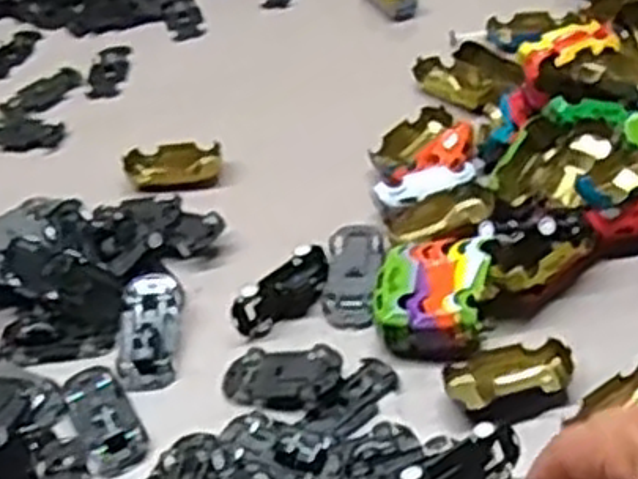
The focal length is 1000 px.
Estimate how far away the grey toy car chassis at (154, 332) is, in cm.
55.1
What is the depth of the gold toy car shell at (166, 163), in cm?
66.1
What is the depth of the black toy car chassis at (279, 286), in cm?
55.3
